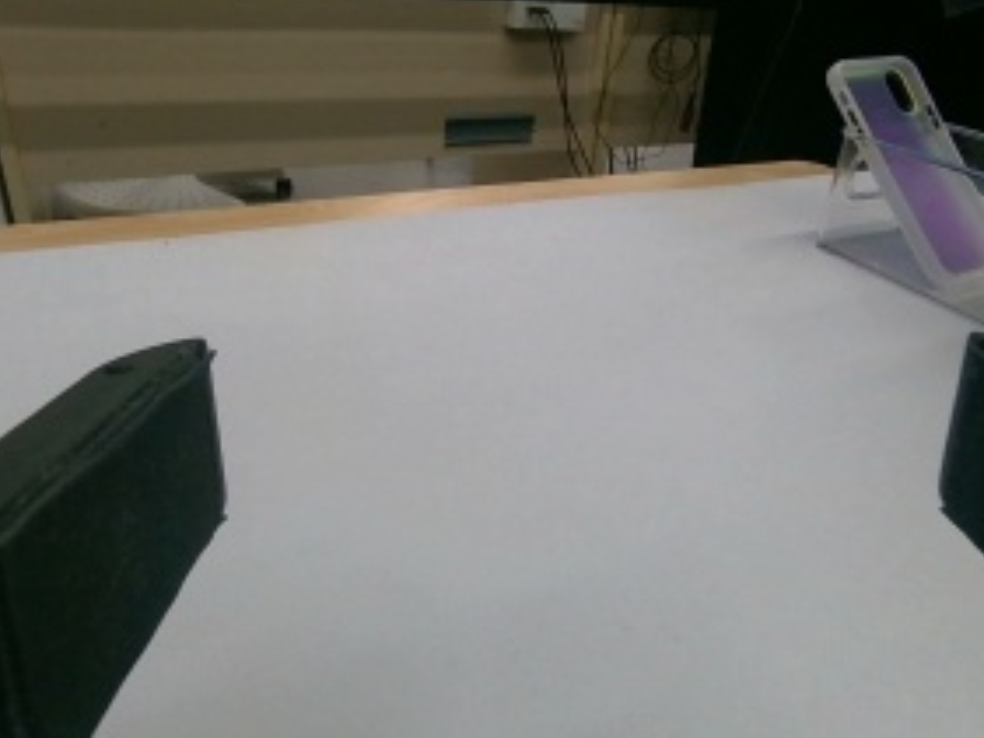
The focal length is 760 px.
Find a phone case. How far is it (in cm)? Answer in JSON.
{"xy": [880, 92], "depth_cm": 45.9}
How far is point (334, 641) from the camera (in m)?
0.191
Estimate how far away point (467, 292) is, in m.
0.375
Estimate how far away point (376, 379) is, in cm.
30.0
